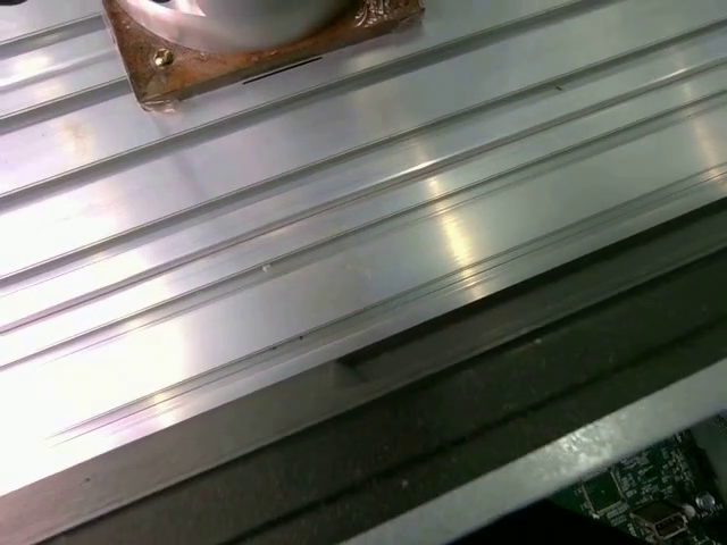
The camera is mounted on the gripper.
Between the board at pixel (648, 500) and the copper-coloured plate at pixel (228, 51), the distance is 29.4 centimetres.
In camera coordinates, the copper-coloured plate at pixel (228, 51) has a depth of 23.1 centimetres.
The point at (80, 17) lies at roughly 23.4 centimetres from the camera.
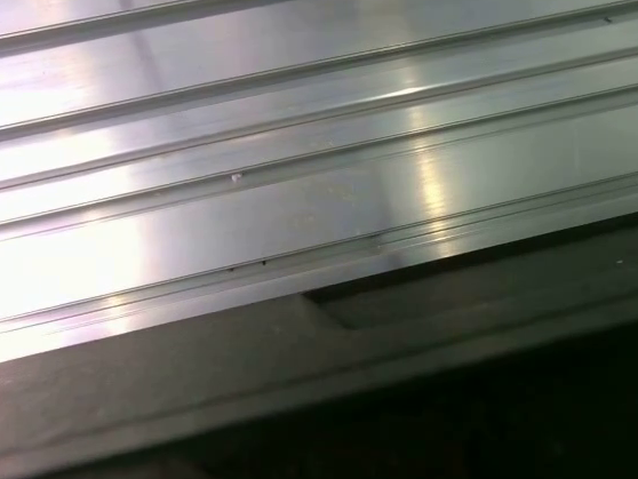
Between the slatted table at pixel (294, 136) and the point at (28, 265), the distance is 12.9 centimetres.
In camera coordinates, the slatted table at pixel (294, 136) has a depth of 20.1 centimetres.
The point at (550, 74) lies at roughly 21.0 centimetres from the camera.
